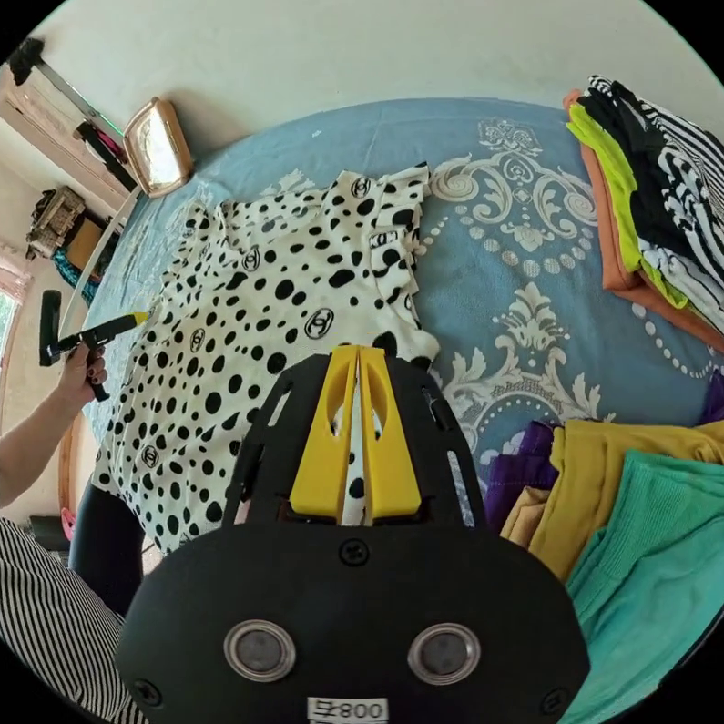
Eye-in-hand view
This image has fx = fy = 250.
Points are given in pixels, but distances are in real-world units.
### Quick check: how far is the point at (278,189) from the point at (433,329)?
Approximately 445 millimeters.

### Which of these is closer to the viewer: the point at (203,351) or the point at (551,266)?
The point at (551,266) is in front.

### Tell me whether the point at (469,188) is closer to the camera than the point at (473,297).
No

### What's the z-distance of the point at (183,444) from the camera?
The depth is 329 millimeters.

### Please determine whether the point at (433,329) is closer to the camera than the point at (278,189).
Yes

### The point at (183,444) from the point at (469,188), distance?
Around 581 millimeters, point to point.

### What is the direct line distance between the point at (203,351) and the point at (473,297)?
Straight line: 399 millimeters.

